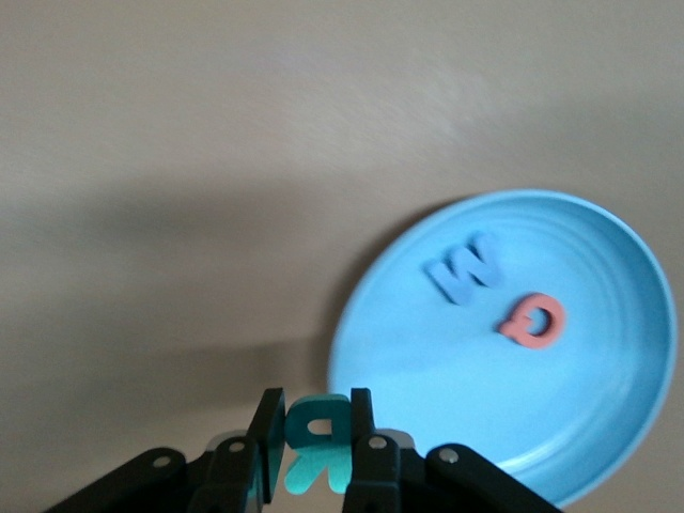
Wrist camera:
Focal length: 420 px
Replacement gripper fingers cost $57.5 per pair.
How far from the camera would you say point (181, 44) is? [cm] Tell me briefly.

Point (181, 44) sits about 19.4 centimetres away.

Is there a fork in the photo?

No, there is no fork in view.

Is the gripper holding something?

Yes, a teal piece

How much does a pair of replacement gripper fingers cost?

A pair of replacement gripper fingers costs $57.5.

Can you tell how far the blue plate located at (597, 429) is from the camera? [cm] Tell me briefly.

Its depth is about 25.3 centimetres.

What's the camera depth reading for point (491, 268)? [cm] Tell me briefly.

Point (491, 268) sits about 22.4 centimetres away.

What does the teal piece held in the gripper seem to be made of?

Foam, by the look of it

